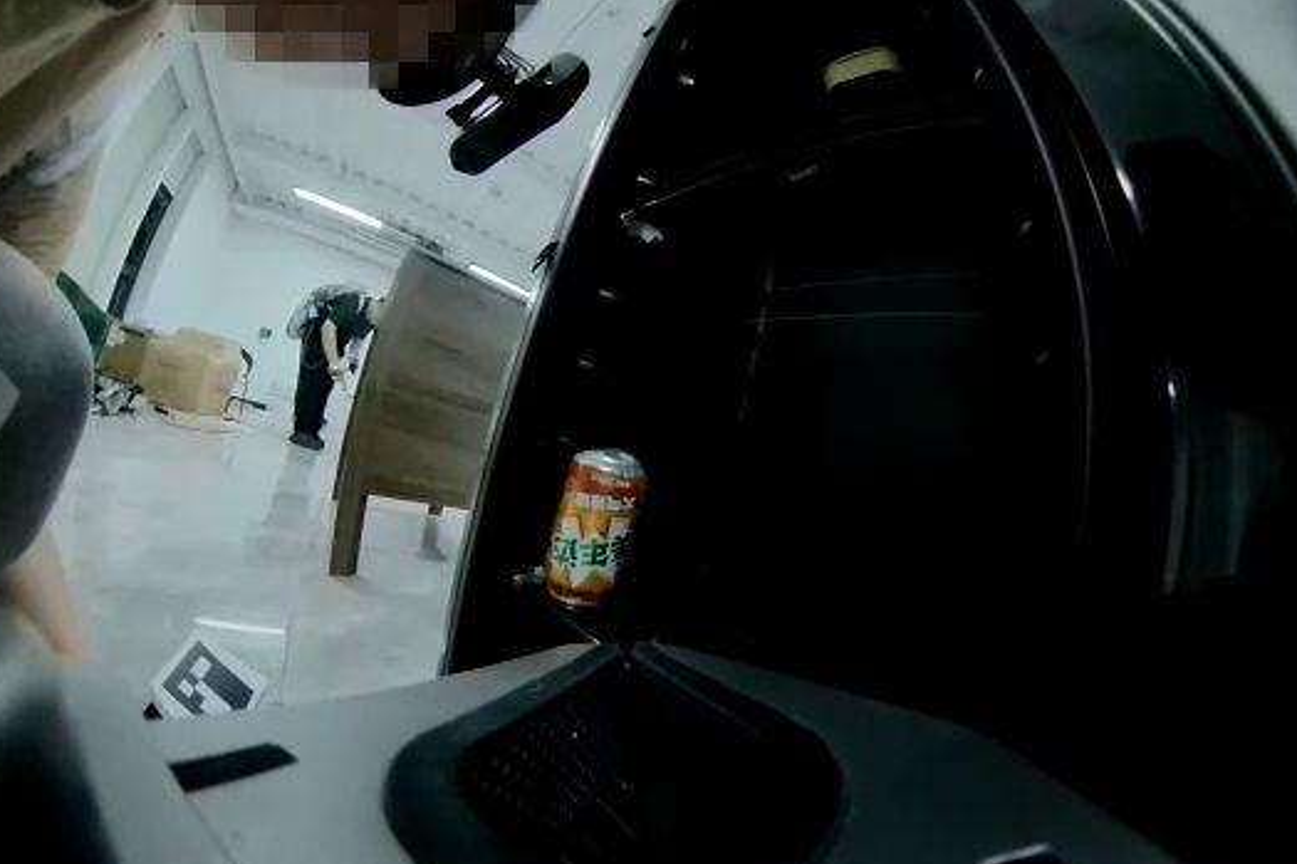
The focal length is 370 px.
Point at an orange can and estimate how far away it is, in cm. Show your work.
Position in the image: (600, 528)
Edges: (573, 608), (614, 450)
Size in pixels = sqrt((614 - 573)^2 + (608 - 450)^2) = 163 px
True size: about 12.2 cm
Depth = focal length * true size / size in pixels = 370 * 12.2 / 163 = 27.7 cm
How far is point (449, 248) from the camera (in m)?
4.67
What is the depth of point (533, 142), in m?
2.69
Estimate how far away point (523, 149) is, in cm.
279.3
